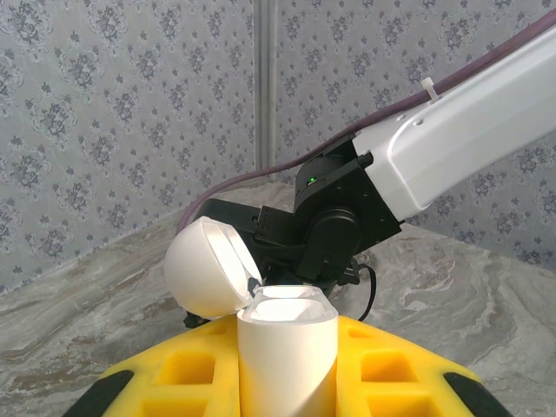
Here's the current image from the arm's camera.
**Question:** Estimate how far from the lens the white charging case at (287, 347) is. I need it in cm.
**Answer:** That's 5.9 cm.

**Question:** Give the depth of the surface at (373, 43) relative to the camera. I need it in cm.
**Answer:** The depth is 69.8 cm.

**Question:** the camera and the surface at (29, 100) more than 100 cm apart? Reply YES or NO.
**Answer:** NO

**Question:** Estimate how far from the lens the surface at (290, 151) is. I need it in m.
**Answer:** That's 0.925 m.

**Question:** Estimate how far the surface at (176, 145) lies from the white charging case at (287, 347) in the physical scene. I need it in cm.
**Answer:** Best guess: 70.6 cm.

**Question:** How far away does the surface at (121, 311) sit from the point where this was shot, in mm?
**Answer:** It's roughly 482 mm from the lens.

